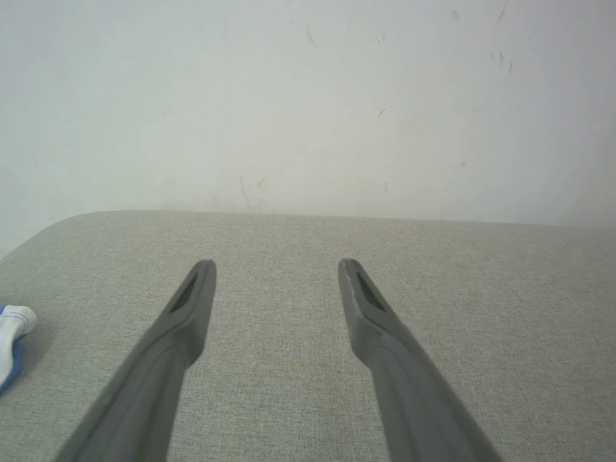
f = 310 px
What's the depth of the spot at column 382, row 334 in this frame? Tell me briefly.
Somewhere near 75 mm.
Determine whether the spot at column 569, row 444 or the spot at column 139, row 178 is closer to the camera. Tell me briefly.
The spot at column 569, row 444 is nearer the lens.
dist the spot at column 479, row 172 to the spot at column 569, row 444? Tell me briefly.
Approximately 465 mm.
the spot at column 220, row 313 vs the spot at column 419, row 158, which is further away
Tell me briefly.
It's the spot at column 419, row 158.
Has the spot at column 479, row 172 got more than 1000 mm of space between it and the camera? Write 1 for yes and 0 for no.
0
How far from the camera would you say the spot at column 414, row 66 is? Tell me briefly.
That's 489 mm.
